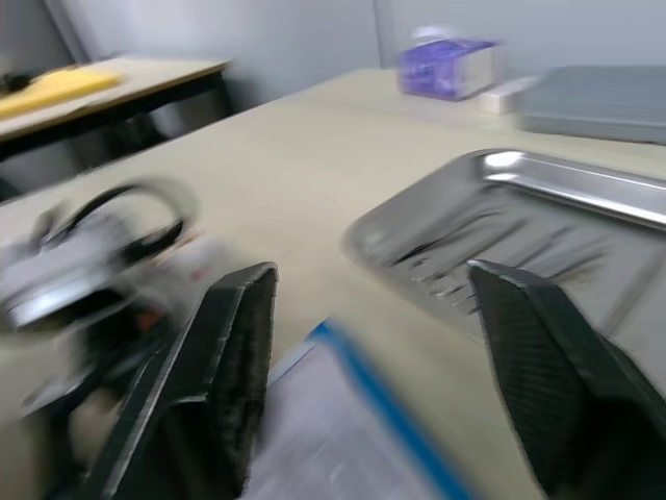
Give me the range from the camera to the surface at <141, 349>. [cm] approximately 23.0 cm
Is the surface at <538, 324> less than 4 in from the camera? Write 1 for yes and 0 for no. 1
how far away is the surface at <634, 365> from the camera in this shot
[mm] approximately 62 mm
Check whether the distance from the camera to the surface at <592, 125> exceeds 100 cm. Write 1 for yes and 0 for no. 0
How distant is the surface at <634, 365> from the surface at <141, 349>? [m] approximately 0.232 m
